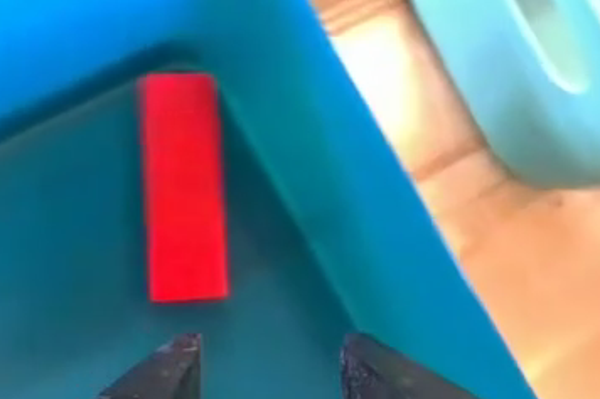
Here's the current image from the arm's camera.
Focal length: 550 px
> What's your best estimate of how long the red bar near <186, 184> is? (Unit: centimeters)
7.6 centimeters.
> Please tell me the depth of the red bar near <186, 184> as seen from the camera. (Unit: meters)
0.179 meters.
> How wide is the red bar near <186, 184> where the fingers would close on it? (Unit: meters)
0.026 meters.
